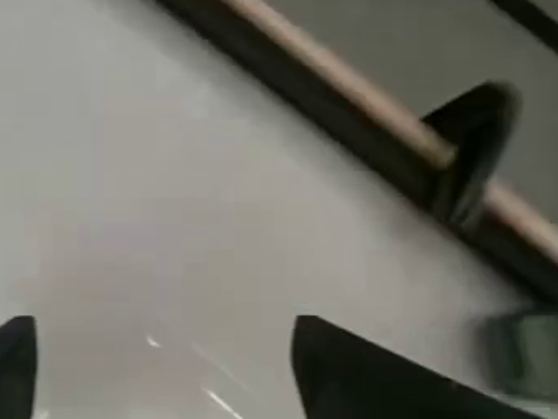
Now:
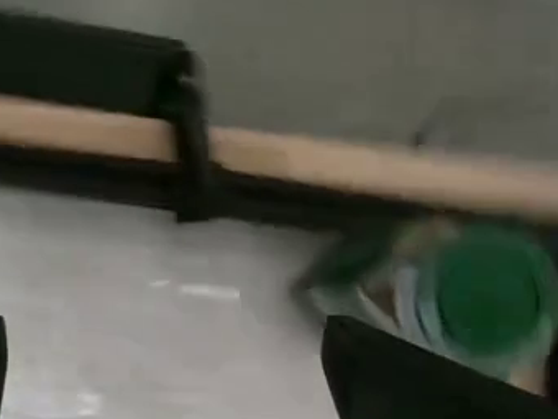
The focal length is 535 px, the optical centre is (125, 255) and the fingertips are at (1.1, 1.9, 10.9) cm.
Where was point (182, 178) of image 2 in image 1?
[451, 185]
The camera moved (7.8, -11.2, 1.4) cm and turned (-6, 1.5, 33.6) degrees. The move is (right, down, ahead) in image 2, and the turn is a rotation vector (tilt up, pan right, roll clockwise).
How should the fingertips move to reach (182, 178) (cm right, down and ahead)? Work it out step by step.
Same point in image 1: (451, 185)
Lens distortion: small
With the camera's turn undone = (451, 185) rotated by (6, -1.5, -33.6) degrees = (333, -39)
Shift in y = -39 − 178 = -217 px
Pixels from centre = -39 − 255 = -294 px
Depth = (focal length × move down − pixels from centre × move ahead) / shift = (535 × (-11.2) − (-294) × 1.4) / (-217) = (-5992 − (-411.6)) / (-217) = -5580.4 / (-217) = 25.7 cm
Right of the camera = (x − centre x) × depth / focal length = (182 − 125) × 25.7 / 535 = 2.7 cm
Down from the camera = (y − centre y) × depth / focal length = (178 − 255) × 25.7 / 535 = -3.7 cm
Offset = (right, down, depth) − fingertips = (2.7, -3.7, 25.7) − (1.1, 1.9, 10.9) = (1.6, -5.6, 14.8) cm
Between the fingers? no
